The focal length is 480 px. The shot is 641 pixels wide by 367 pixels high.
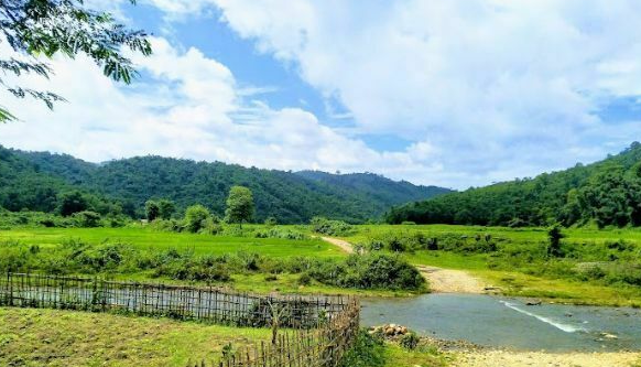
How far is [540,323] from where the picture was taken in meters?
25.6

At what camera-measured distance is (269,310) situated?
2105 centimetres

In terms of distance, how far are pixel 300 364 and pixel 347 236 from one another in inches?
2667

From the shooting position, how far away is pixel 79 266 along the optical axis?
3637 centimetres

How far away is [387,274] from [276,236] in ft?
109

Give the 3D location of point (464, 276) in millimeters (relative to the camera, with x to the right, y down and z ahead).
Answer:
(12395, 7988, 41746)

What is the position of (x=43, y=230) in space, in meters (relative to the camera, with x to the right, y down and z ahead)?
(-34.34, 5.87, 59.47)

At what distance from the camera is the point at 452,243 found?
57.1 meters

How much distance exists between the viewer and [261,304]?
2124cm

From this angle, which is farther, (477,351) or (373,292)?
(373,292)

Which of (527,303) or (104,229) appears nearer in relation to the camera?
(527,303)

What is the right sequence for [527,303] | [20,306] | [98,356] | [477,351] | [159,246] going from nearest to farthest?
[98,356] → [477,351] → [20,306] → [527,303] → [159,246]

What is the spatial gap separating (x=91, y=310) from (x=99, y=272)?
15067 millimetres

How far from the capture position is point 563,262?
4522 cm

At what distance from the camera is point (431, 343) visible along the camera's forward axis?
19.8 metres

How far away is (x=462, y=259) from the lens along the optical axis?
52.0 meters

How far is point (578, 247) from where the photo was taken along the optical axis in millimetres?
49256

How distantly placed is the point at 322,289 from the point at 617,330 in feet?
58.0

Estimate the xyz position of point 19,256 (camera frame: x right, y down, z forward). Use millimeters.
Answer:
(-22202, 5358, 35338)

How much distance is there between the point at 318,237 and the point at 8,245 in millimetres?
42318

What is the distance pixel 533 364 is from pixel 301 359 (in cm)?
948

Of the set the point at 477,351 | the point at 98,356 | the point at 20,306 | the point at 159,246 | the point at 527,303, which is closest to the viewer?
the point at 98,356

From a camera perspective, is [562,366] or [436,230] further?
[436,230]
